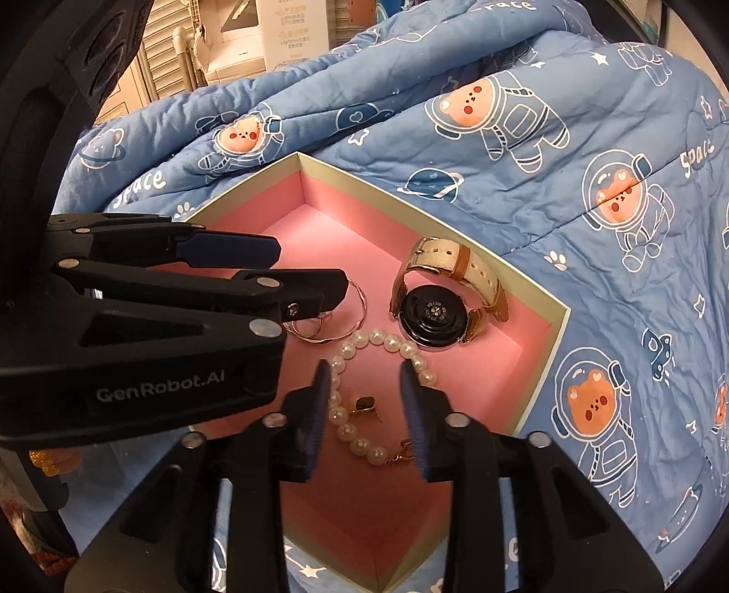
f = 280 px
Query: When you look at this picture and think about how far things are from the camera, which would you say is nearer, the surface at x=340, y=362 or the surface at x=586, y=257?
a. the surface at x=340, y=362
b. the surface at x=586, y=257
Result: a. the surface at x=340, y=362
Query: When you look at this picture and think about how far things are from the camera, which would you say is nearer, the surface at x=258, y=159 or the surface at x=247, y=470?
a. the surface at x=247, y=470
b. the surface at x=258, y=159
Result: a. the surface at x=247, y=470
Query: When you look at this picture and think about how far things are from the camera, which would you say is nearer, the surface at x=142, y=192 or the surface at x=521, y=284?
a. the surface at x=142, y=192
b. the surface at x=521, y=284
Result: b. the surface at x=521, y=284
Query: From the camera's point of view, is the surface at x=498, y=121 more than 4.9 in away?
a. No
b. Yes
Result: b. Yes
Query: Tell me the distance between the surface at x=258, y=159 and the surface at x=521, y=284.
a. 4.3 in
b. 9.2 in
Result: b. 9.2 in
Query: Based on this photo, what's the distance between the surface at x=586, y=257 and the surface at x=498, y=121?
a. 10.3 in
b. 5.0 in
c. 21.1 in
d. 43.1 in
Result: b. 5.0 in
